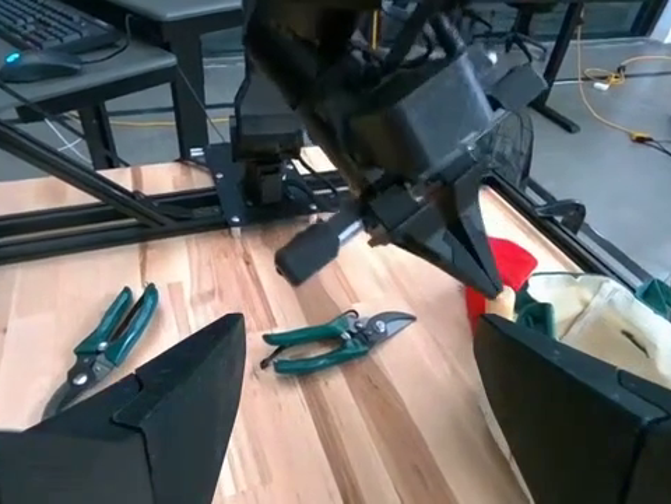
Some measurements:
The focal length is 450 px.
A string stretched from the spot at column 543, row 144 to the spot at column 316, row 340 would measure two hundred ninety-six centimetres.
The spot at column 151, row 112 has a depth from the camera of two hundred eighty-two centimetres.
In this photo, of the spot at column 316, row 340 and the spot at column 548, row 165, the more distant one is the spot at column 548, row 165.
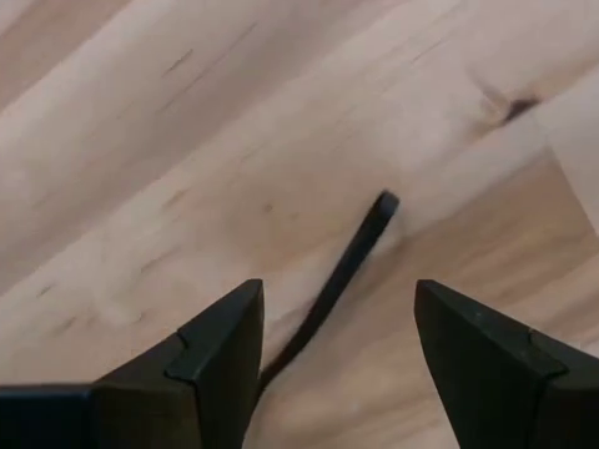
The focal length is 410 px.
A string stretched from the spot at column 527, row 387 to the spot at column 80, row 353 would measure fifteen centimetres.
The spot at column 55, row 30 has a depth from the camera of thirteen centimetres.
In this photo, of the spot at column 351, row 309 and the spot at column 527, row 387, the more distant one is the spot at column 351, row 309.
